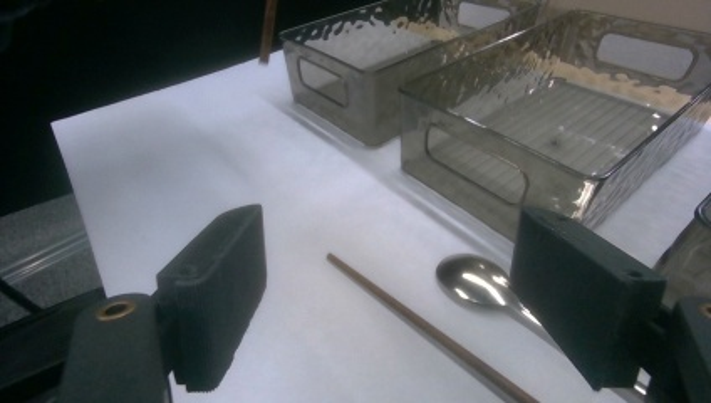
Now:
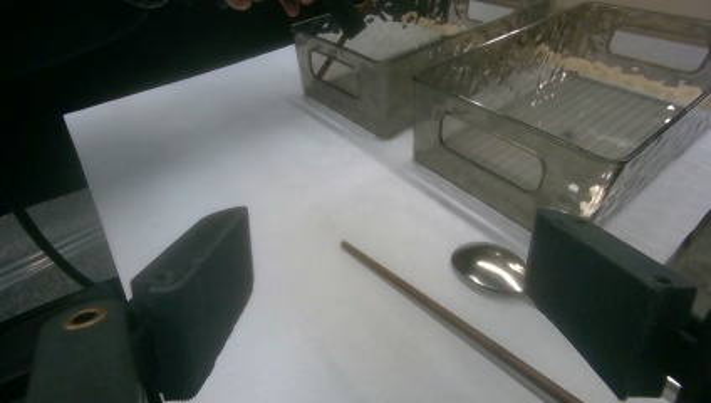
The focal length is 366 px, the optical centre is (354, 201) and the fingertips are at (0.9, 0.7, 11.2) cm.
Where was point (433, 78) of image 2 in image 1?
[419, 88]
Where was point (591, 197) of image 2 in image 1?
[572, 211]
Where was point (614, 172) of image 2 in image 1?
[594, 187]
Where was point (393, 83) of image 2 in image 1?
[380, 92]
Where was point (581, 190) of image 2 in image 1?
[562, 204]
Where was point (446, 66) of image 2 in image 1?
[433, 76]
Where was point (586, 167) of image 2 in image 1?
[566, 182]
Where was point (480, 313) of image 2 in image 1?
[462, 326]
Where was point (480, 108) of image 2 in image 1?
[464, 121]
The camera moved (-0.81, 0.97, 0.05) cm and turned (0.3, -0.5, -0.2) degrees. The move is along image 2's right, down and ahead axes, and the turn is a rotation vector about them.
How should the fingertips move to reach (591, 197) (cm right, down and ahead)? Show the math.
In image 1: (572, 211)
Lens distortion: small
With the camera's turn undone = (572, 211) rotated by (-0.3, 0.5, 0.2) degrees = (576, 214)
Disparity in y = 214 - 197 = 17 px
Pixels from centre = 214 - 201 = 13 px
Depth = (focal length · move down - pixels from centre · move ahead) / disparity = (366 · 0.97 - 13 · 0.05) / 17 = (355.02 - 0.65) / 17 = 354.37 / 17 = 20.8 cm
Right of the camera = (x - centre x) · depth / focal length = (591 - 354) · 20.8 / 366 = 13.5 cm
Down from the camera = (y - centre y) · depth / focal length = (197 - 201) · 20.8 / 366 = -0.2 cm
Offset = (right, down, depth) - fingertips = (13.5, -0.2, 20.8) - (0.9, 0.7, 11.2) = (12.6, -0.9, 9.6) cm
If I closed now, would that point be between the fingertips? no
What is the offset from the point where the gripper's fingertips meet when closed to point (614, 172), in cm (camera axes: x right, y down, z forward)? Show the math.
In image 1: (594, 187)
Lens distortion: small
With the camera's turn undone = (594, 187) rotated by (-0.3, 0.5, 0.2) degrees = (599, 190)
Disparity in y = 190 - 172 = 18 px
Pixels from centre = 190 - 201 = -11 px
Depth = (focal length · move down - pixels from centre · move ahead) / disparity = (366 · 0.97 - (-11) · 0.05) / 18 = (355.02 - (-0.55)) / 18 = 355.57 / 18 = 19.8 cm
Right of the camera = (x - centre x) · depth / focal length = (614 - 354) · 19.8 / 366 = 14.1 cm
Down from the camera = (y - centre y) · depth / focal length = (172 - 201) · 19.8 / 366 = -1.6 cm
Offset = (right, down, depth) - fingertips = (14.1, -1.6, 19.8) - (0.9, 0.7, 11.2) = (13.2, -2.3, 8.6) cm
If I closed now, would that point be between the fingertips? no
